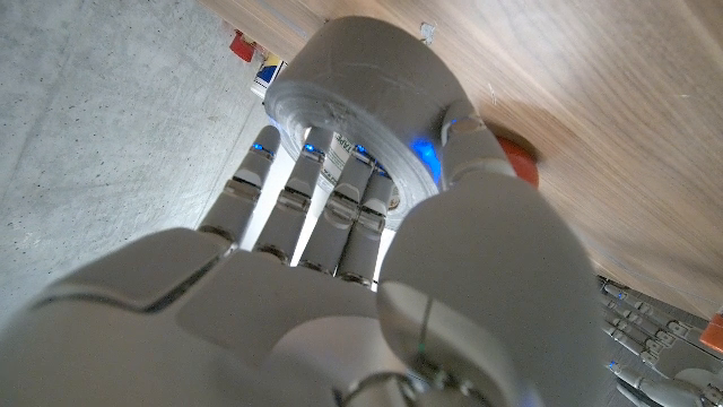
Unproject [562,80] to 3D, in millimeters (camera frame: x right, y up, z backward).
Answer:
(182, 105, -222)

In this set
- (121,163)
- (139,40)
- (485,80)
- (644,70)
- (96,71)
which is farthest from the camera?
(121,163)

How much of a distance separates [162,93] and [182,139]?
0.255 metres

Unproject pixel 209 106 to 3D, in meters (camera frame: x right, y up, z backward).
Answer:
(-0.616, 0.398, -1.050)

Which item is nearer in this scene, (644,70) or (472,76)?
(644,70)

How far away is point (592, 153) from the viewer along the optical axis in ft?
0.949

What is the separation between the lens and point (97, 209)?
71.1cm

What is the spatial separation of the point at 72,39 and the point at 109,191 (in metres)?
0.407

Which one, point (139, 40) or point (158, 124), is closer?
point (139, 40)

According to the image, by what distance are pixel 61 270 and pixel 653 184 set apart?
1.233 meters

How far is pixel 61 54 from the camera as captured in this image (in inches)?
17.49

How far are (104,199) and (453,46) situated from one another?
37.29 inches

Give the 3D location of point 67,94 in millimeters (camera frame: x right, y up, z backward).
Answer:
(-561, 206, -487)

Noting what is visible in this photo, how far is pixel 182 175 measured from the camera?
1.104 metres

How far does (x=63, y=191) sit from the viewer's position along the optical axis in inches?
22.76

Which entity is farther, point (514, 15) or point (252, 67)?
point (252, 67)

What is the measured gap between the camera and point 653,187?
28.2 centimetres

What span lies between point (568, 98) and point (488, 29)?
10.0 cm

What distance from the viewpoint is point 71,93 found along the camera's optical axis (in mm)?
493

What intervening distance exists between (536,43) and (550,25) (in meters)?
0.021

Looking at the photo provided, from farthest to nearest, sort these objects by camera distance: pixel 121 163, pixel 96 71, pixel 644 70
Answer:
pixel 121 163 > pixel 96 71 > pixel 644 70

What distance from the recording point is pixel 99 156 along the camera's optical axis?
24.80 inches

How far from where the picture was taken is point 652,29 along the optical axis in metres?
0.152
